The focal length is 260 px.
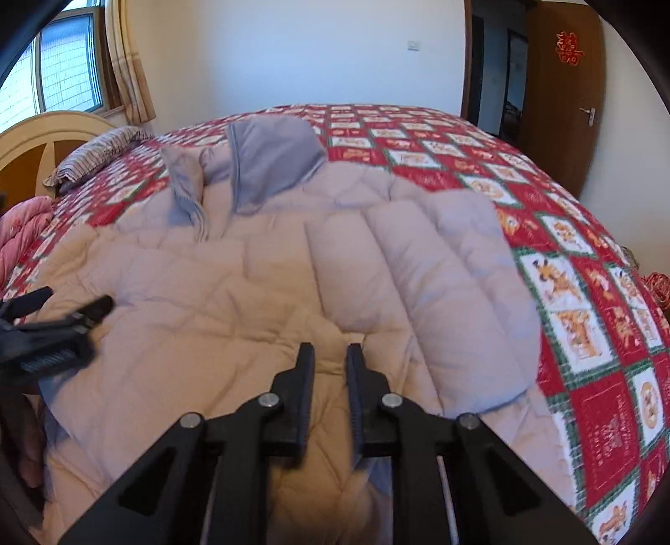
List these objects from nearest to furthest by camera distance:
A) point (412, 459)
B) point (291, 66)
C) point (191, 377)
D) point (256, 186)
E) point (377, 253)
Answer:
point (412, 459) < point (191, 377) < point (377, 253) < point (256, 186) < point (291, 66)

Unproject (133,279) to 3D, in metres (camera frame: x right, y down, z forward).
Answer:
(-0.165, -0.005, 0.173)

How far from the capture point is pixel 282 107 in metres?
0.942

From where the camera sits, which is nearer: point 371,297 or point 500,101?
point 371,297

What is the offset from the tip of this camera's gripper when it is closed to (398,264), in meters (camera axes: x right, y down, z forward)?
(0.042, -0.050, 0.024)

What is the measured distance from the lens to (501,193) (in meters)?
0.297

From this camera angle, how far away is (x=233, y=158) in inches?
7.99

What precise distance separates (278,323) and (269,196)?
0.155m

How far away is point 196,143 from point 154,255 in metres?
0.603

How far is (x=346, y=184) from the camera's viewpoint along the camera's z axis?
9.90 inches

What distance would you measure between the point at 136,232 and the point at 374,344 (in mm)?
281

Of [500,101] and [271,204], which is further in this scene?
[500,101]

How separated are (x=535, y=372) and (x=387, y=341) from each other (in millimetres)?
88

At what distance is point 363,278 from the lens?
0.152 meters

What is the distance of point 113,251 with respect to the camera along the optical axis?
202 millimetres

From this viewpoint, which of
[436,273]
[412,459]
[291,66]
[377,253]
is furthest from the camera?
[291,66]

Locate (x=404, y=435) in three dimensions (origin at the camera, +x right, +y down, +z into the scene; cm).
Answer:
(2.2, 4.2, 6.2)

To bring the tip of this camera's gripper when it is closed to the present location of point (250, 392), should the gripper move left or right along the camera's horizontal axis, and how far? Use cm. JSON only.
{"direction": "left", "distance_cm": 3.4}

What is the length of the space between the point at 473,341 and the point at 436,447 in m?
0.063

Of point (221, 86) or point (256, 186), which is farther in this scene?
point (221, 86)

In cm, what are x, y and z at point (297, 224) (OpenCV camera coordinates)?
(-2.5, -5.1, 20.6)

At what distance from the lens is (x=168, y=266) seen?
18.5cm

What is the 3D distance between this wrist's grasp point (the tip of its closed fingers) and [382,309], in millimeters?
38

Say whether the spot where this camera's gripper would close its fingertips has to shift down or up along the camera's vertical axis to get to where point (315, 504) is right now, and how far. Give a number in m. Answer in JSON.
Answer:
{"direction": "down", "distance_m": 0.053}

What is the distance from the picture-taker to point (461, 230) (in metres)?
0.162

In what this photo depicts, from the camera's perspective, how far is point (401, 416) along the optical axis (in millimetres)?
70

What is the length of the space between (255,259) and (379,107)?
105.5 cm
